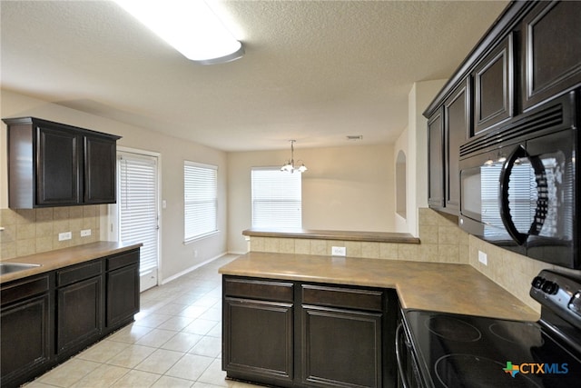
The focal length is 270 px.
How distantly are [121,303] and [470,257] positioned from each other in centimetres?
365

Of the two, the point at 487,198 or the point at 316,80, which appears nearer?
the point at 487,198

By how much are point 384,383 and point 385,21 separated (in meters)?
2.35

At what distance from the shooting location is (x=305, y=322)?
6.82 ft

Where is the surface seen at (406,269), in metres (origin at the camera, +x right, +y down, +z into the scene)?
(0.96, 0.62, 2.26)

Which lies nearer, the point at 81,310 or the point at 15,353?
the point at 15,353

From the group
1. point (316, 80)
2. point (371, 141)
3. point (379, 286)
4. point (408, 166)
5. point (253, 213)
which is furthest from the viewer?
point (253, 213)

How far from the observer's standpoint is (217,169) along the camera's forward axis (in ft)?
21.2

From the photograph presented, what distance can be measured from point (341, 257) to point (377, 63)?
1716mm

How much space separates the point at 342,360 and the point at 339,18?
2266mm

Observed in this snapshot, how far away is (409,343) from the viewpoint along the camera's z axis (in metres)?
1.35

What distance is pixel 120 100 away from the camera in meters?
2.91

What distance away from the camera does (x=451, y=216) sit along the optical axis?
2428mm

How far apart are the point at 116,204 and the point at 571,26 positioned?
174 inches

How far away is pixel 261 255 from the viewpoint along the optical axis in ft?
8.84

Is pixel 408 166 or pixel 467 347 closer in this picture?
pixel 467 347

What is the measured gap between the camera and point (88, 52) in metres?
1.90

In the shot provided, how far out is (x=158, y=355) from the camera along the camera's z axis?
2662 mm

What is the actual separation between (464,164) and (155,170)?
4.38 metres

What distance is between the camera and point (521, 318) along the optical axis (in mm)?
1438

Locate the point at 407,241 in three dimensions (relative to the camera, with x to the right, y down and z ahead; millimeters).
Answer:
(1066, 431, 2492)

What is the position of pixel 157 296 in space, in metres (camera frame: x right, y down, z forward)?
(-2.01, 1.55, 4.13)

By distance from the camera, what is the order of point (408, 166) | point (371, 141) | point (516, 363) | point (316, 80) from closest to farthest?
point (516, 363) → point (316, 80) → point (408, 166) → point (371, 141)
